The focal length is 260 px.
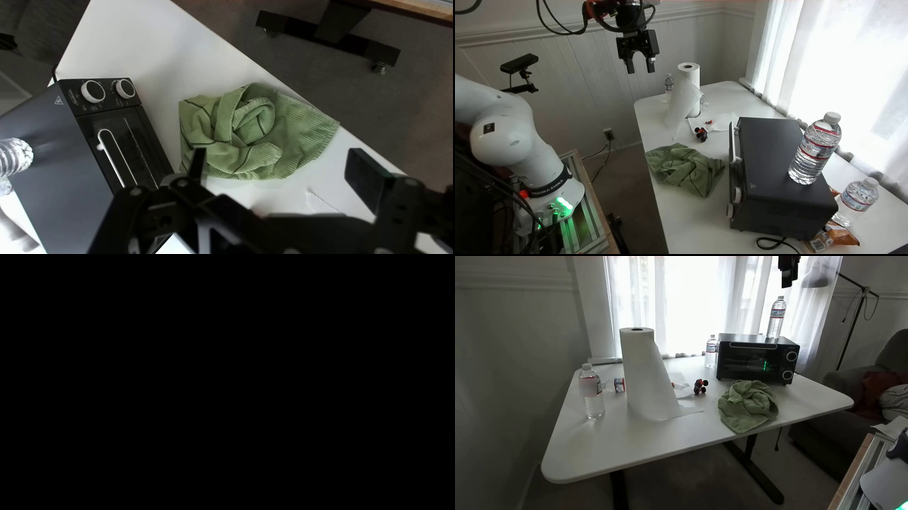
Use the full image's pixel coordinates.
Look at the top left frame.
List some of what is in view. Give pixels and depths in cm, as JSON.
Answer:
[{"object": "knobs", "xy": [93, 91], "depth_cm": 49.1}, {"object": "green towel", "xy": [244, 141], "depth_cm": 58.3}, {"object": "counter", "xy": [134, 42], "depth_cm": 63.1}]

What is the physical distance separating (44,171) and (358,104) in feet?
4.07

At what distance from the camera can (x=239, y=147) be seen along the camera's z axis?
23.00 inches

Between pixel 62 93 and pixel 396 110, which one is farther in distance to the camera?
pixel 396 110

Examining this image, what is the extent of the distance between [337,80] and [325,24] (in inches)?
16.89

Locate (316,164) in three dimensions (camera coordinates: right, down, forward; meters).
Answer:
(0.198, 0.081, 0.582)

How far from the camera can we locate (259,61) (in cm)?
130.5

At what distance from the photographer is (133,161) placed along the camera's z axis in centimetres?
54.0

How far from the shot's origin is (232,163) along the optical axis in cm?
56.4

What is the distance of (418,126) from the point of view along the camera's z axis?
1.20 m

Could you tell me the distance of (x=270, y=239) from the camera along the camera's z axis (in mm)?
74

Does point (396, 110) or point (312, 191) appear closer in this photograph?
point (312, 191)

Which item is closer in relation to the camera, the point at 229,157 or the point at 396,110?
the point at 229,157

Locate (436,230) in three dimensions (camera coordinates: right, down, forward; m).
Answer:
(0.091, 0.045, 0.114)

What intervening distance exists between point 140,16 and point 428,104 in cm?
126.6

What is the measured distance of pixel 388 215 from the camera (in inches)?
3.48

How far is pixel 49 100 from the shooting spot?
0.46m

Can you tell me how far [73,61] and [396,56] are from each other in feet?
3.92
